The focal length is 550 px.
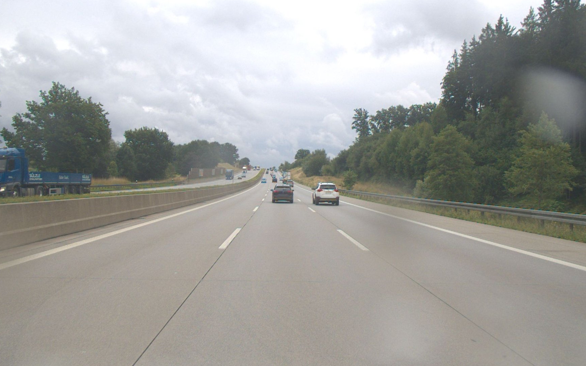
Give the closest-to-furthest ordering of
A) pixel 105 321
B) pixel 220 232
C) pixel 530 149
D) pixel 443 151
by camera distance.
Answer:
pixel 105 321 → pixel 220 232 → pixel 530 149 → pixel 443 151

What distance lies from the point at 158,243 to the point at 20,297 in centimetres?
655

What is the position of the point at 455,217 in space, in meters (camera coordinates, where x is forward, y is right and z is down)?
(26.82, 7.96, 1.64)

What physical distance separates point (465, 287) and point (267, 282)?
121 inches

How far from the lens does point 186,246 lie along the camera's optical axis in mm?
13330

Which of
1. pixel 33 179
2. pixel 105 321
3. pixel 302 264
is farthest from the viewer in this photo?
pixel 33 179

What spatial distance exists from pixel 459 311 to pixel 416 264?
13.6ft

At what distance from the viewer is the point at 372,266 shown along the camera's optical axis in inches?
416

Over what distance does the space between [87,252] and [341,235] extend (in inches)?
301

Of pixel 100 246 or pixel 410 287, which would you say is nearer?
pixel 410 287

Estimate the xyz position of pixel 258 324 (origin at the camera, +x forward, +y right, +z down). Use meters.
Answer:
(6.04, -0.39, 1.50)

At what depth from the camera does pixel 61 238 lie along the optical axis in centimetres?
1505

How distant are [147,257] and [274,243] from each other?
12.7 feet

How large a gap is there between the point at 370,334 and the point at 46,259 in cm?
767

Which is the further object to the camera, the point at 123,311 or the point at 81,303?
the point at 81,303

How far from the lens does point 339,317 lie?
6.47 meters

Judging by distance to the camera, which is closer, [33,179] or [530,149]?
[33,179]

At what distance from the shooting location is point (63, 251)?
40.0 ft

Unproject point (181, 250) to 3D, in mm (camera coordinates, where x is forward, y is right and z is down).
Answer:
(12644, -2588, 1496)

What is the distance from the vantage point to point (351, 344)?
208 inches

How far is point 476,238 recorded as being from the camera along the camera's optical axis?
1662cm

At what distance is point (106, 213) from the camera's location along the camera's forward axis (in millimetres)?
19915

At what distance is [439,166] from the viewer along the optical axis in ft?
207
